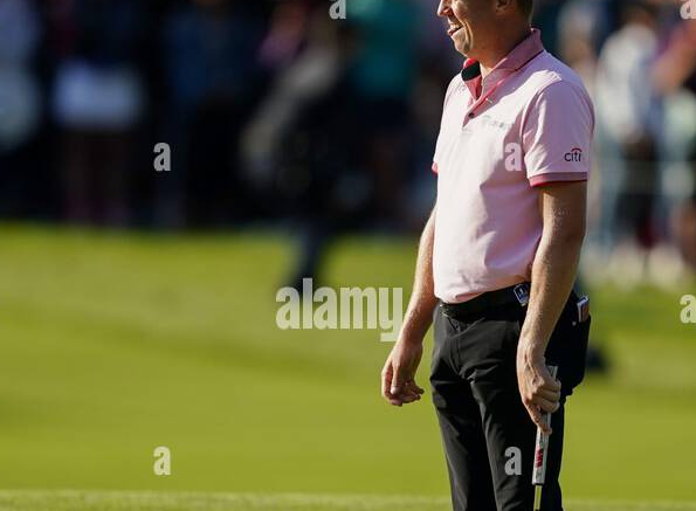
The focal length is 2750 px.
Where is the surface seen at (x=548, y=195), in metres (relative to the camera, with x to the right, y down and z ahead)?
(0.50, -0.15, 6.95)

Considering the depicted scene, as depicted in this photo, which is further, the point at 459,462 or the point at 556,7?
the point at 556,7

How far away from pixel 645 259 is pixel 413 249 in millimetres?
1854

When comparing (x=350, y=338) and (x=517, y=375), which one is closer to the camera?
(x=517, y=375)

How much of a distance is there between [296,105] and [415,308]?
1218 centimetres

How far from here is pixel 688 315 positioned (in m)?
20.0

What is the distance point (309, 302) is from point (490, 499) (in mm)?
12034

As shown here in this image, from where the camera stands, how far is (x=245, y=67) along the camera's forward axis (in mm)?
22592

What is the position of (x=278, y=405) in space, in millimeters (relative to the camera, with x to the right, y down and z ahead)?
(-425, 922, 16929)

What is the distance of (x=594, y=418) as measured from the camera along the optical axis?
1667 cm

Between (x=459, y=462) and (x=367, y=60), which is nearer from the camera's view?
(x=459, y=462)

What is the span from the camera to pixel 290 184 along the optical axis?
1927cm

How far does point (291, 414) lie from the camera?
16583 millimetres

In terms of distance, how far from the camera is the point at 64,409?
655 inches

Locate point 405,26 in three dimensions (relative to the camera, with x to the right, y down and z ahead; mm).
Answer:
(447, -1786, 21543)

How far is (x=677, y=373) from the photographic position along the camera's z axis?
18459 mm

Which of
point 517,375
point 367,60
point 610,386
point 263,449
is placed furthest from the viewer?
point 367,60

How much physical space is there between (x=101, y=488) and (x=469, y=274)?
21.8ft

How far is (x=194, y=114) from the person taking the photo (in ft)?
74.8

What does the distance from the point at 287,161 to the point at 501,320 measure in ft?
40.6

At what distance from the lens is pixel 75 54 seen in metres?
22.2

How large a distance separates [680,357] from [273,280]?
11.3 feet

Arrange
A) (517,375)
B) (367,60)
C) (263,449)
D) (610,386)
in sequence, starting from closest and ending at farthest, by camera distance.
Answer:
1. (517,375)
2. (263,449)
3. (610,386)
4. (367,60)
